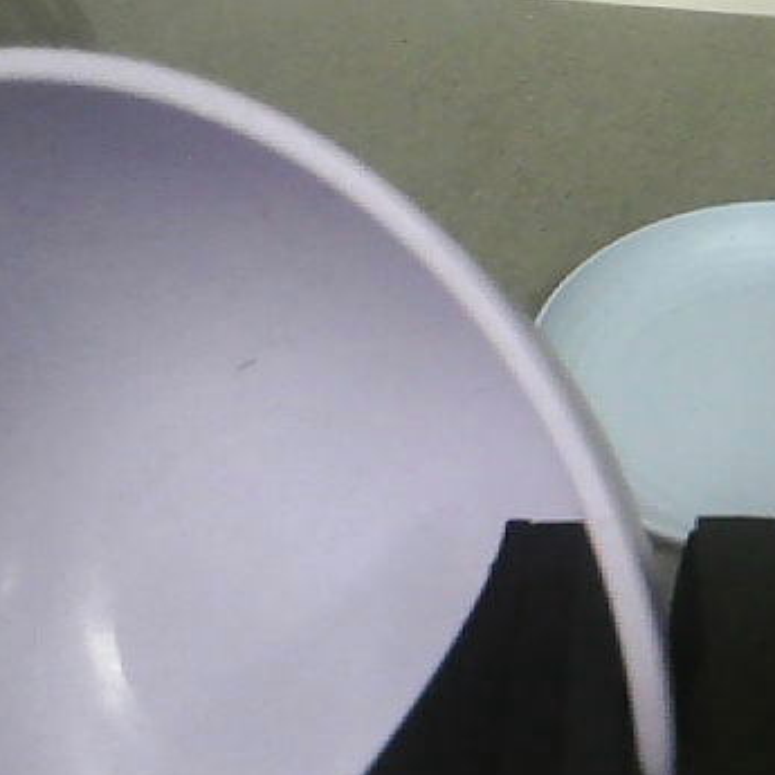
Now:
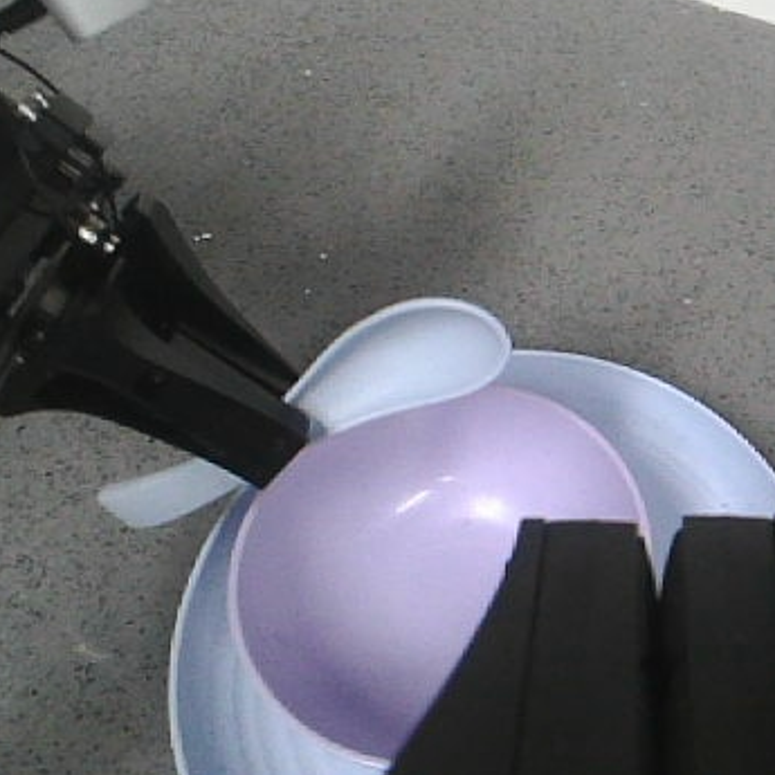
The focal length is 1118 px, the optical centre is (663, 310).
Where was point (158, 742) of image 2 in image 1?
hidden
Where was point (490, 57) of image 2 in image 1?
[663, 72]
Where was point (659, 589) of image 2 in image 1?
on the gripper
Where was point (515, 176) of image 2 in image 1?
[700, 135]
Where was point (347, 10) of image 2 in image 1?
[546, 61]
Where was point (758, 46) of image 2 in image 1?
out of view
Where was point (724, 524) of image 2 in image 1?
on the gripper
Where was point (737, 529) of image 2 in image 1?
on the gripper
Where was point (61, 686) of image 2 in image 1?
hidden
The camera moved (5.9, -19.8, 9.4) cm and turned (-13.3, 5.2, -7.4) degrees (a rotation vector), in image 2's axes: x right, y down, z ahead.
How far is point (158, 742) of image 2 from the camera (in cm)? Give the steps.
Same point in image 1: hidden, so can't triangulate
Depth: about 37.8 cm
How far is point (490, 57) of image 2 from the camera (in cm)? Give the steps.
Same point in image 1: (663, 72)
Lens distortion: small
Corrected for the turn = (663, 72) rotated by (13.3, -5.2, 7.4) degrees = (608, -224)
Shift in y = -224 - 57 = -281 px
Pixels from centre = -224 - 310 = -534 px
Depth = (focal length * move down - pixels from centre * move ahead) / shift = (1118 * (-19.8) - (-534) * 9.4) / (-281) = (-22136.4 - (-5019.6)) / (-281) = -17116.8 / (-281) = 60.9 cm
